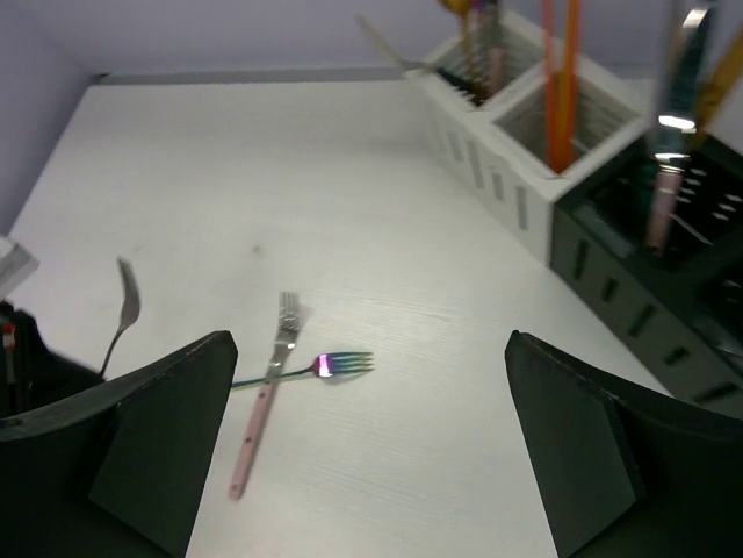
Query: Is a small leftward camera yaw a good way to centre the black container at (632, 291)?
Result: No
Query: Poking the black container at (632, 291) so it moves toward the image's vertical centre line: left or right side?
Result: Right
